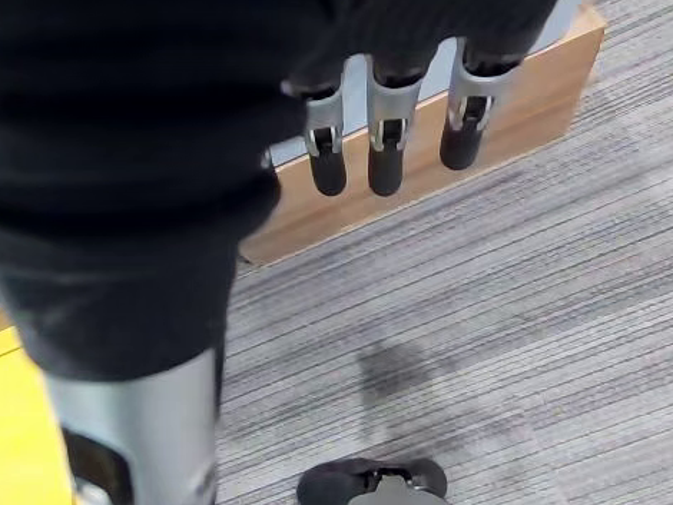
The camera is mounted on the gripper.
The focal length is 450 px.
Could you estimate how far the surface at (320, 314) is from the camera, in inches? Number only. 23.7
Tell me the distance from the camera to the surface at (212, 429). [inches] Number only. 3.0
Find the depth of the surface at (670, 16). [inches] Number only. 24.4
The surface at (320, 314) and the surface at (670, 16): distance, in inches? Number only. 23.6
Between the surface at (620, 368) and the surface at (413, 332), what's the distance, in inches? Number only. 8.9
Say the depth of the surface at (620, 368). [inches] Number only. 19.9
Please compute the straight-line distance between the surface at (615, 481) and the surface at (212, 429). [inches] Number only. 21.6
